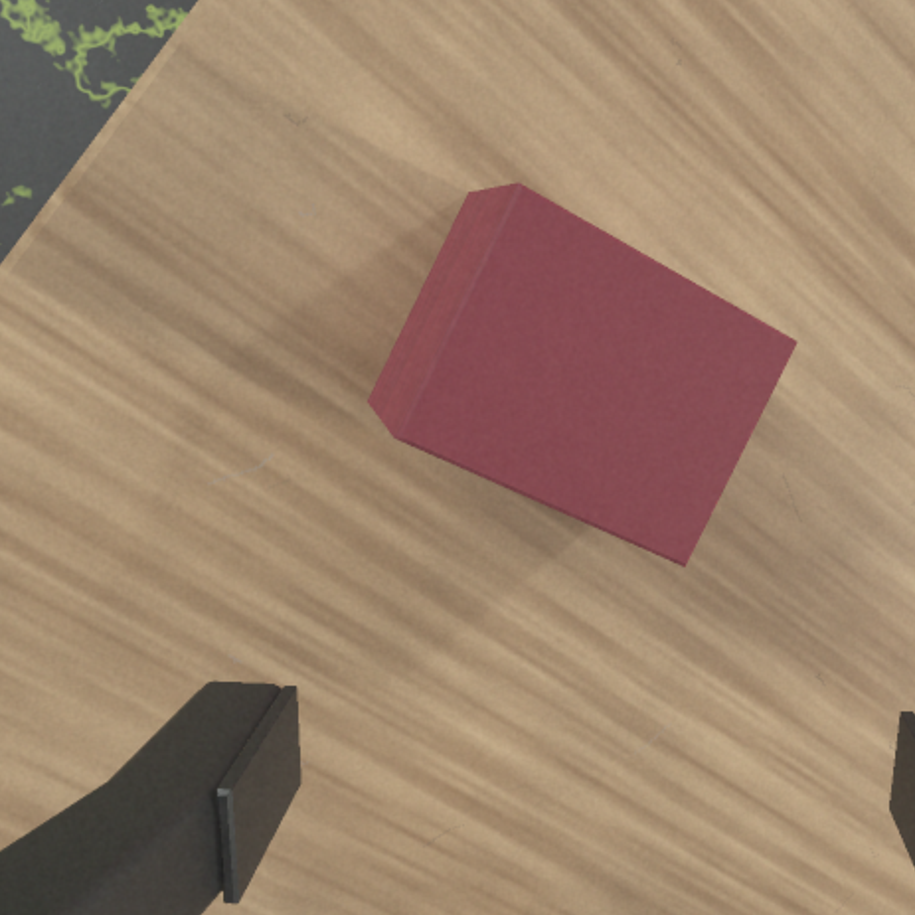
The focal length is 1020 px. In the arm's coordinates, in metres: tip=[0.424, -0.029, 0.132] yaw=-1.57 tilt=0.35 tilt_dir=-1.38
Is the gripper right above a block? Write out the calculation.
Block: pixel (580, 372)
Going straight down, the gripper lands at: (456, 545)
Error right in the image ≈ 0.011 m
Error up in the image ≈ 0.038 m
Image right, in the arm's axes = (cos(yaw), sin(yaw)) = (cos(-1.57), sin(-1.57)) = (0.001, -1.000)
Image up, in the arm's axes = (-sin(yaw), cos(yaw)) = (1.000, 0.001)
Move = error right × image right + error up × image up = 0.011 × (0.001, -1.000) + 0.038 × (1.000, 0.001) = (0.038, -0.011) m
Target = tip + move = (0.424, -0.029) + (0.038, -0.011) = (0.462, -0.040) m
Length of the move = √(0.038² + (-0.011)²) = 0.040 m
Lined up (within 0.02 m)? 0.040 ≥ 0.02, so no
